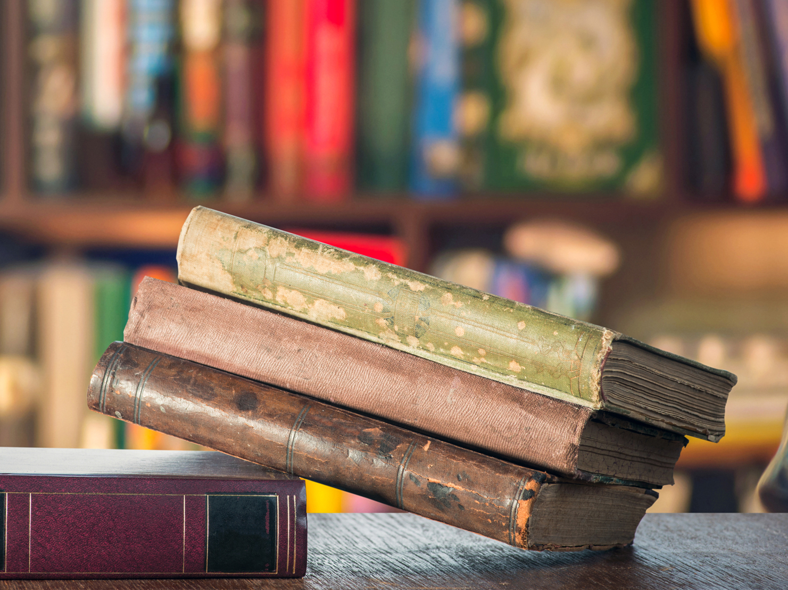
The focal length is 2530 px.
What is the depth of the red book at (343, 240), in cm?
191.5
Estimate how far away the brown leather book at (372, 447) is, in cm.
120.3
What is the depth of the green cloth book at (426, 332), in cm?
118.9
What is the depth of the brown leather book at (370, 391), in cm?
120.3
